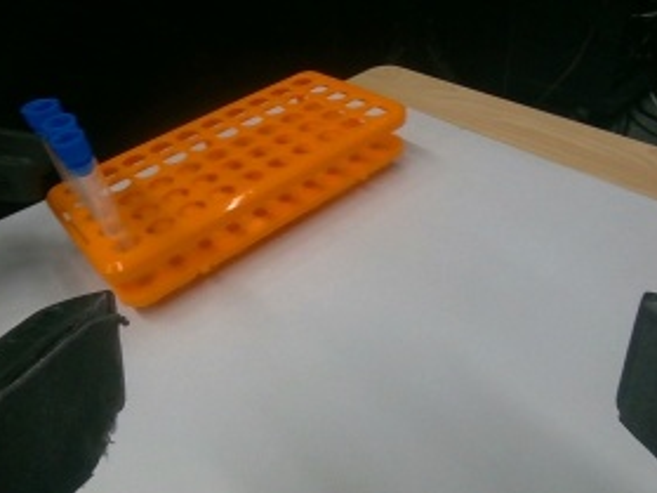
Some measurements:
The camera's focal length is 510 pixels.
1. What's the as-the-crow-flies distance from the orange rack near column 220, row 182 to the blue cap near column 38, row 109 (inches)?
4.3 in.
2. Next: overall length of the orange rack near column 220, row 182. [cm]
23.9 cm.
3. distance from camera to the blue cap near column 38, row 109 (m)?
0.275 m.
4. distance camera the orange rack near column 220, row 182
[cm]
33.6 cm.
